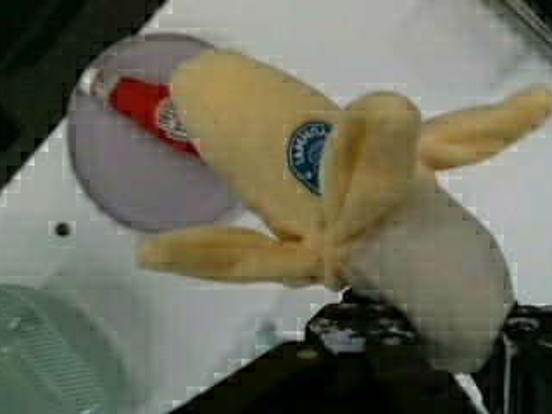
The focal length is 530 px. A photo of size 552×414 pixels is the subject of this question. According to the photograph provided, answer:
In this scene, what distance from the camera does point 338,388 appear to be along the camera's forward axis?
106 millimetres

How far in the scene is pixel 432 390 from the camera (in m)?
0.085

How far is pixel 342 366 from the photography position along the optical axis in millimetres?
107

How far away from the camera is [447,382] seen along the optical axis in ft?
0.287
